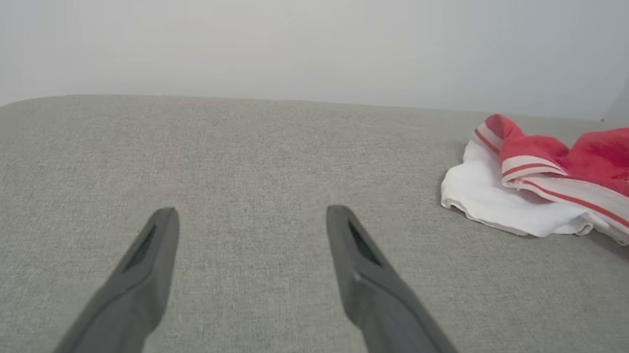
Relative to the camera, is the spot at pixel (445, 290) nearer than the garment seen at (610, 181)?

Yes.

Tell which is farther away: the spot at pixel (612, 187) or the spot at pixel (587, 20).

The spot at pixel (587, 20).

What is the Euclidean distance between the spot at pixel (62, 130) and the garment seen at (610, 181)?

459 mm.

